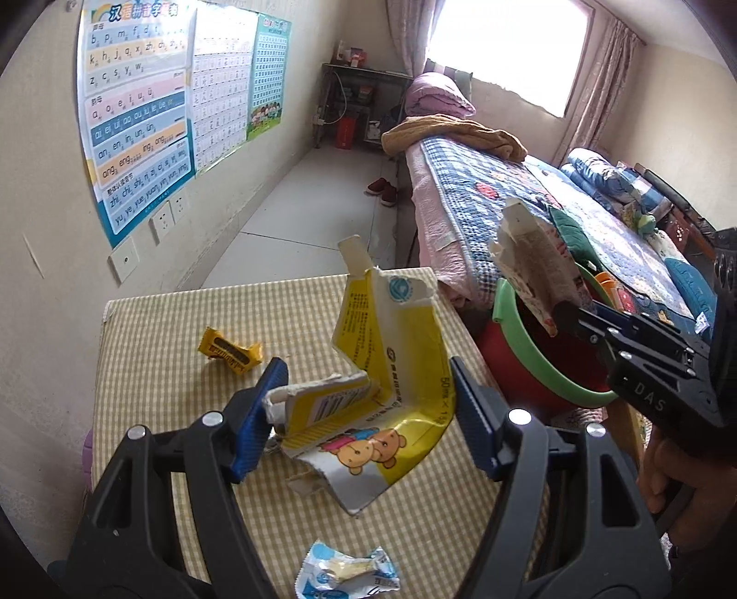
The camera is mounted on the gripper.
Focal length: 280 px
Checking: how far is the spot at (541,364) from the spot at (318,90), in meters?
The spot at (541,364) and the spot at (318,90) sit about 2.265 meters from each other.
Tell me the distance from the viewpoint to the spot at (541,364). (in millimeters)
The range from the camera to the spot at (541,364) is 262 millimeters.
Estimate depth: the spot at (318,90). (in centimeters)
The distance between the lens and the spot at (318,90) is 176.1 centimeters.
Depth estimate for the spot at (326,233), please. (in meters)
From the viewpoint of this photo, the spot at (326,233) is 1.282 meters away.
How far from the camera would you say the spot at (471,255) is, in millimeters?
The depth of the spot at (471,255) is 478 millimeters.
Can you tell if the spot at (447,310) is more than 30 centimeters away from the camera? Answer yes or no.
Yes
